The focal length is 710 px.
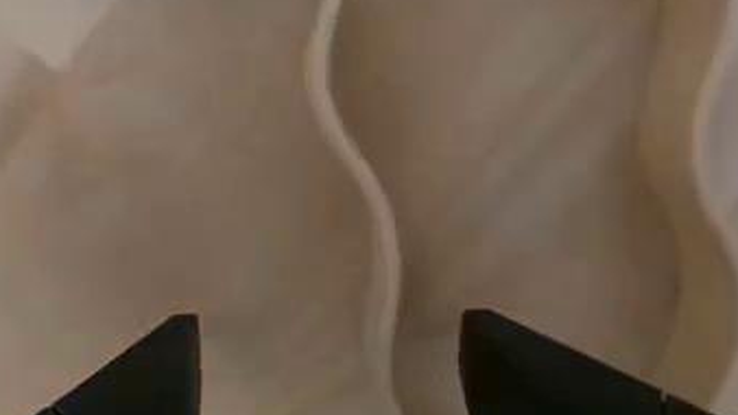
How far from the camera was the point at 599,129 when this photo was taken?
0.373ft

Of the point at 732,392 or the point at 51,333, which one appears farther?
the point at 732,392

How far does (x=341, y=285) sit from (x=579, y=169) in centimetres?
4.1

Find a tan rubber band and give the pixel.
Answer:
[693, 184]

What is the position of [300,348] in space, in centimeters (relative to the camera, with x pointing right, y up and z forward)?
(-1.2, -2.3, 11.4)

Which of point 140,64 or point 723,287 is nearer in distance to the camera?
point 140,64

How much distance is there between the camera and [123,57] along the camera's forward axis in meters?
0.10

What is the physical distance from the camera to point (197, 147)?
4.10 inches

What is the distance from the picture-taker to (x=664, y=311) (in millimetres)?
123

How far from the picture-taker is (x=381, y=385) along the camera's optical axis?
117 mm

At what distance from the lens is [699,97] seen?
112mm

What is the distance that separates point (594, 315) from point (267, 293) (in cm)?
5.3

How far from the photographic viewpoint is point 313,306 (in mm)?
113

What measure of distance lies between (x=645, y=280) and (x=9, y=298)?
10.2cm

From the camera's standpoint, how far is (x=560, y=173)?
4.51 inches

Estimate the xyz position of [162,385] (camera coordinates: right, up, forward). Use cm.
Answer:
(-2.4, -2.0, 7.8)
